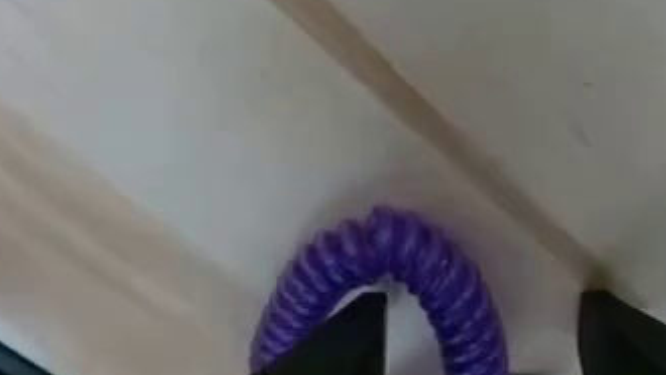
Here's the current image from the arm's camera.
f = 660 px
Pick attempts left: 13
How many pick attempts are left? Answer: 13 attempts
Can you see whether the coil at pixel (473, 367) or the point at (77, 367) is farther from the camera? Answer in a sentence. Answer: I think the point at (77, 367).
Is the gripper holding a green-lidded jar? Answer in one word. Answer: No
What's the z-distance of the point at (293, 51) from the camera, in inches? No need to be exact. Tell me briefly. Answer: Approximately 3 inches.
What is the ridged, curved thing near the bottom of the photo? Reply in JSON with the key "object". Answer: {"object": "purple coil"}
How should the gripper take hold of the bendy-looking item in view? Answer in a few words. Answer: Grip it gently, without crushing it
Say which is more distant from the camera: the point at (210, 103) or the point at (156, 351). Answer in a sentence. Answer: The point at (156, 351), it's more distant.
